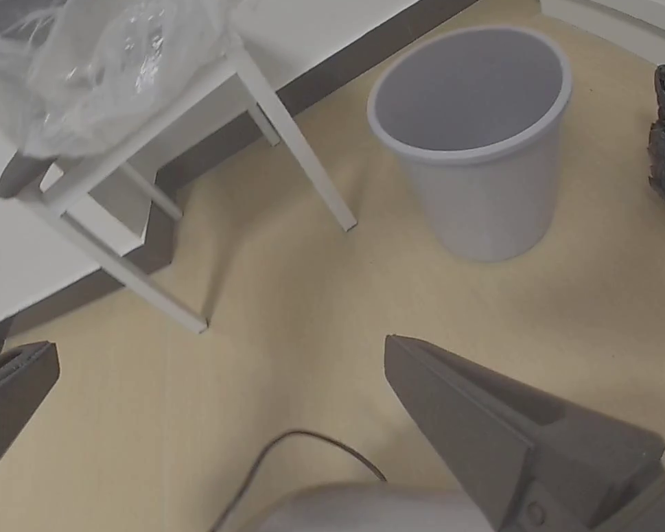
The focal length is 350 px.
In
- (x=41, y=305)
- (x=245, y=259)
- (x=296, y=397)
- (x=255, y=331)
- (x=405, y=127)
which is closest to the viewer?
(x=405, y=127)

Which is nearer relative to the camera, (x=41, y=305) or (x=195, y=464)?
(x=195, y=464)

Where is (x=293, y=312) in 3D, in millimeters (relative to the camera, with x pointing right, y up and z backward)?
(-63, -79, -610)

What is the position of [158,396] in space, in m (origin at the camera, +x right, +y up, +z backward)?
(-0.307, -0.261, -0.616)

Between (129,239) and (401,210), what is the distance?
0.584 m

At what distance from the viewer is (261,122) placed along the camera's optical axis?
0.811 metres

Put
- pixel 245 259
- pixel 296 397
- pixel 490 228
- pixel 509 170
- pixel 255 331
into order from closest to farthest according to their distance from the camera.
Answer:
pixel 509 170 < pixel 490 228 < pixel 296 397 < pixel 255 331 < pixel 245 259

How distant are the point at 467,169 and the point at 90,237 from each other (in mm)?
489

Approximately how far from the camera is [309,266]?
2.119 ft

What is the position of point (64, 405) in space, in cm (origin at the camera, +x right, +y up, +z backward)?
(-59.2, -37.4, -68.0)

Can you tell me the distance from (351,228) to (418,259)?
0.447 feet

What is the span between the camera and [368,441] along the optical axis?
1.530ft

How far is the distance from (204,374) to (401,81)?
56.3cm

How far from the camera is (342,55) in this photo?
2.690 feet

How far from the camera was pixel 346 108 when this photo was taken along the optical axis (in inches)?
32.67

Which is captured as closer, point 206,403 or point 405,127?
point 405,127

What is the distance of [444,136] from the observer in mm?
526

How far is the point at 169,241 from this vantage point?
82.3 cm

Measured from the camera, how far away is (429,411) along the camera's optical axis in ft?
0.296

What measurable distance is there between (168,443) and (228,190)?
590 millimetres

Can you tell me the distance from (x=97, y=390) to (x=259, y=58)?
0.879 meters

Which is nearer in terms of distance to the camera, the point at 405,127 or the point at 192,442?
the point at 405,127

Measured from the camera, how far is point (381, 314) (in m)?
0.551
